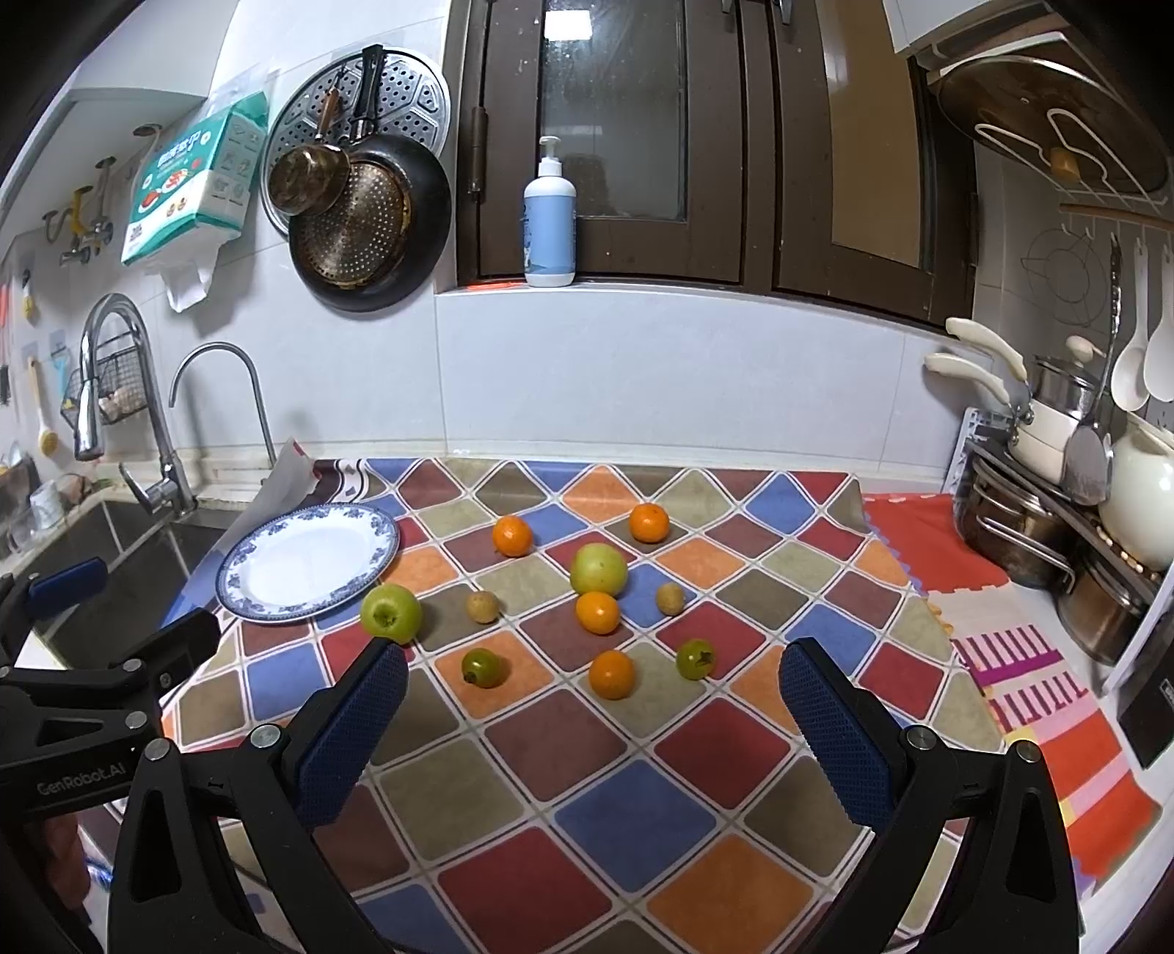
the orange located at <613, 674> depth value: 29.0 cm
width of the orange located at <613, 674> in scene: 3.2 cm
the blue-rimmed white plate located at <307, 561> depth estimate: 41.6 cm
